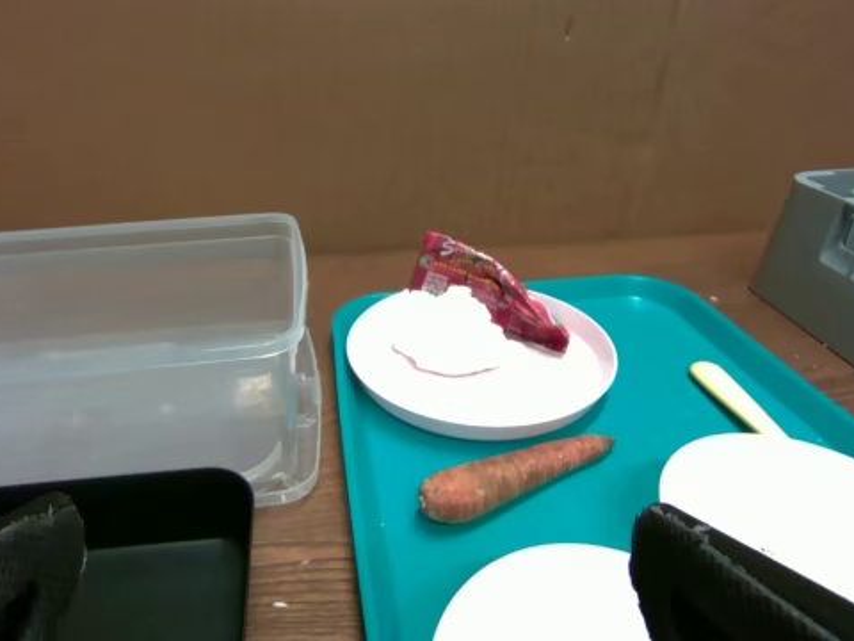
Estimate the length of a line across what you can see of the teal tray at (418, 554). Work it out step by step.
Physical size ≈ 29.9 cm
Opposite edges: (345, 473), (847, 413)
Apparent size = √((847 - 345)² + (473 - 413)²) = 506 px
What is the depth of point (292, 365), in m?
0.278
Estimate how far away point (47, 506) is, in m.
0.086
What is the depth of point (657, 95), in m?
0.558
